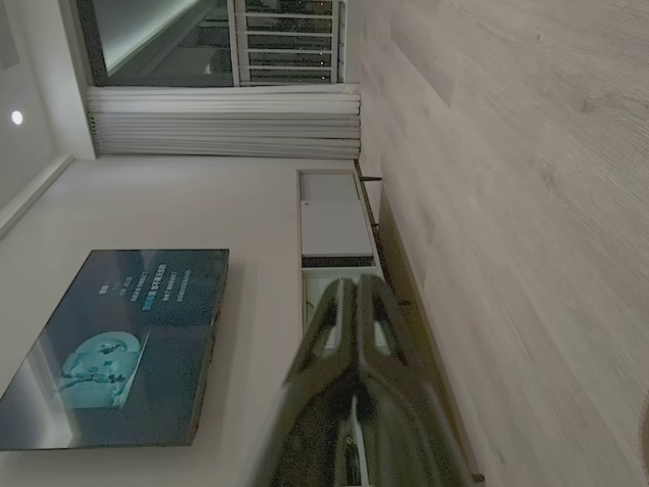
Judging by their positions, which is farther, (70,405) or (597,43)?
(70,405)

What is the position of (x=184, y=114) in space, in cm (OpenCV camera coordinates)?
(-113.1, -104.6, 414.1)

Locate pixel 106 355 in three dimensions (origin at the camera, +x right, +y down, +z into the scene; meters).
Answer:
(-0.895, 0.461, 2.186)

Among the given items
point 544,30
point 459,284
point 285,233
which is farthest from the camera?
point 285,233

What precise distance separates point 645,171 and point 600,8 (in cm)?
29.5

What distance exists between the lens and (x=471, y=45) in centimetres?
143.8

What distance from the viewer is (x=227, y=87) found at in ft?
14.768

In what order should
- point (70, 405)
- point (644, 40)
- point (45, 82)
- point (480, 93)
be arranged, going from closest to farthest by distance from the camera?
point (644, 40) → point (480, 93) → point (70, 405) → point (45, 82)

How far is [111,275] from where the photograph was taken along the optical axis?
2.681m

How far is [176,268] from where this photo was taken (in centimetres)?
271.7

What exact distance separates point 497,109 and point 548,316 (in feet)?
1.784

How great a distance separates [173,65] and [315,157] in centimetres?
161.2

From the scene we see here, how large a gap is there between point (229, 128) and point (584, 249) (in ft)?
11.960

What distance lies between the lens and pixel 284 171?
410.4 centimetres

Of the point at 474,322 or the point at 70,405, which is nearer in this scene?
the point at 474,322

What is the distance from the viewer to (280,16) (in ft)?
13.800

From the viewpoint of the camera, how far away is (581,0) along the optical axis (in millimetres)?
850

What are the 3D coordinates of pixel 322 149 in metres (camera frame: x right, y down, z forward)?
(-0.014, -0.775, 4.221)

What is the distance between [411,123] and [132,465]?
173.5 centimetres

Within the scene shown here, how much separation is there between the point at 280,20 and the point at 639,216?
13.195 ft

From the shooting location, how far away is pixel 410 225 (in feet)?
7.850

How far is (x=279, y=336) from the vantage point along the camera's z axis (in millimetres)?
2407

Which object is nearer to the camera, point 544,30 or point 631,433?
point 631,433
